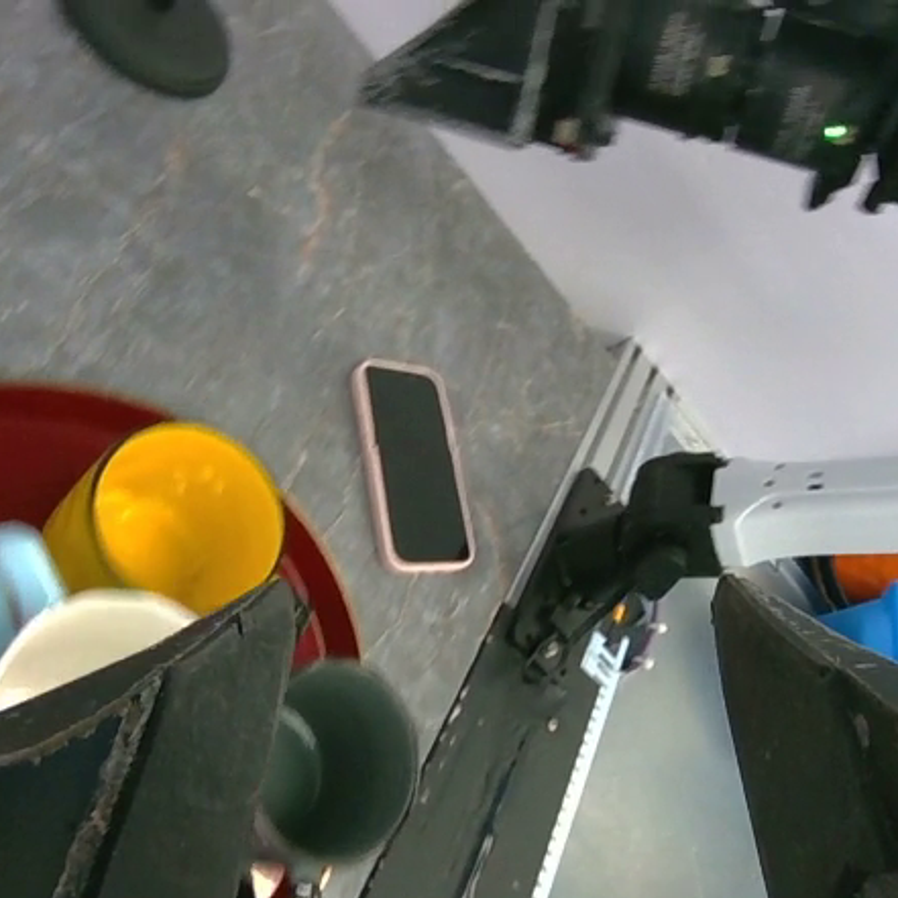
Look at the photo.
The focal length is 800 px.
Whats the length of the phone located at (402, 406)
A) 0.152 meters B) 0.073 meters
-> A
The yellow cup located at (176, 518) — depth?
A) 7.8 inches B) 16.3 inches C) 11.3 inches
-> B
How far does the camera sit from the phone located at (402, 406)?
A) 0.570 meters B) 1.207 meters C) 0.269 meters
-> A
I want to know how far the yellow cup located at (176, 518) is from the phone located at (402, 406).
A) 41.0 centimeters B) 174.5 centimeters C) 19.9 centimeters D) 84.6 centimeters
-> C
